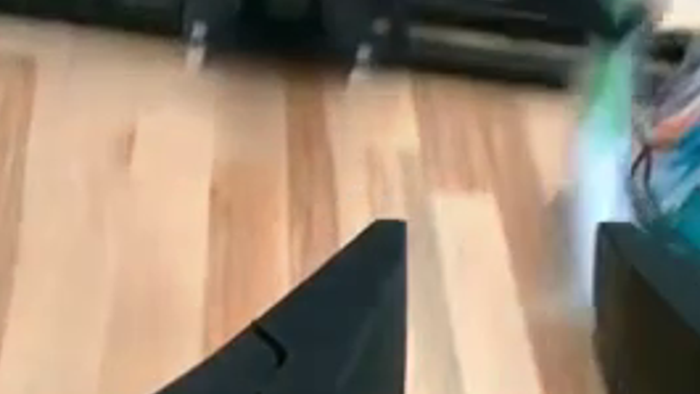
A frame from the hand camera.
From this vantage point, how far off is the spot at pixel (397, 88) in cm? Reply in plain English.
Depth: 58 centimeters.
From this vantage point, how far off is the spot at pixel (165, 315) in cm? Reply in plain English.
Depth: 43 centimeters.
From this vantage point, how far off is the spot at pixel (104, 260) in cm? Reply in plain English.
Depth: 44 centimeters.
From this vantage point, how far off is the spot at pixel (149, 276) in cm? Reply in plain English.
Depth: 44 centimeters.
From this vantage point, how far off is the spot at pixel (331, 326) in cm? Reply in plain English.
Depth: 8 centimeters.
